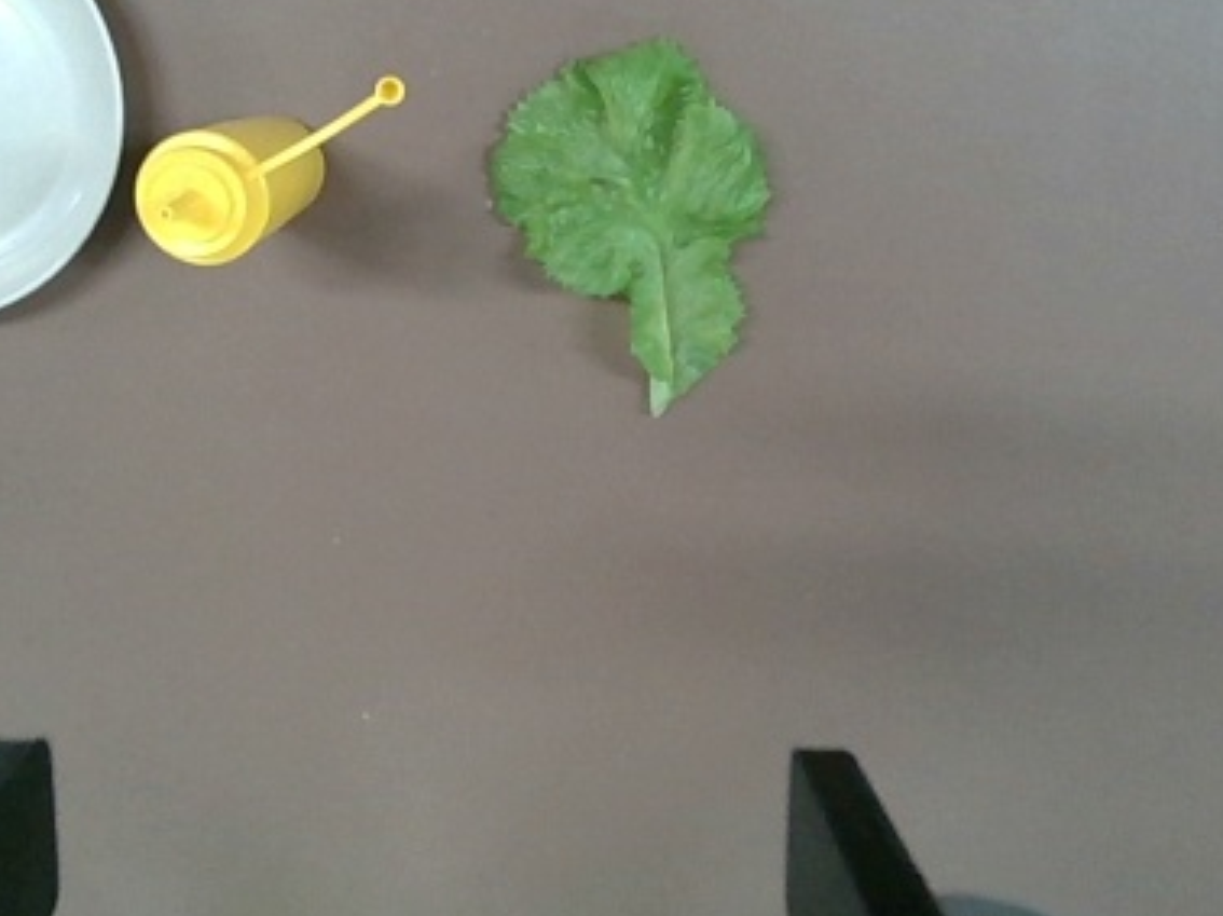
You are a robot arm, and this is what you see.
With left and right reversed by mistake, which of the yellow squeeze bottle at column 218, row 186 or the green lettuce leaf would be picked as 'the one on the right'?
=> The yellow squeeze bottle
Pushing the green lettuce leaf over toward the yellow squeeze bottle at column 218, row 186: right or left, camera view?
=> Left
